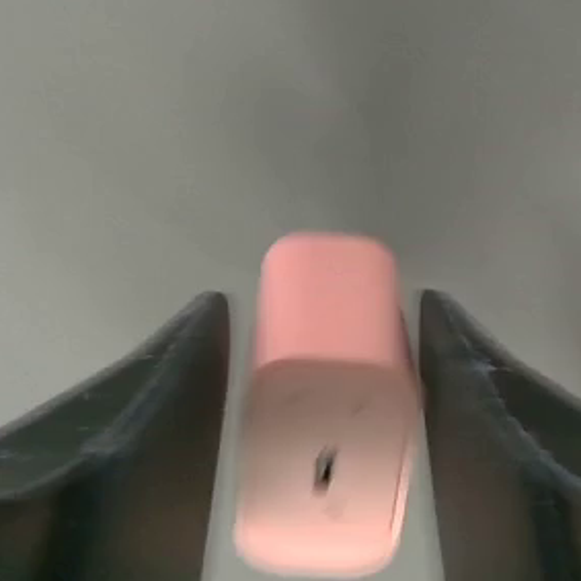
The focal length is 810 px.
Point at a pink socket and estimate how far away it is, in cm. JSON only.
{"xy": [331, 419], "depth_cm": 12.1}
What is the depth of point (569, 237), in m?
0.178
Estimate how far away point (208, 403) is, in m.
0.115
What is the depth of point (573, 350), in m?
0.184
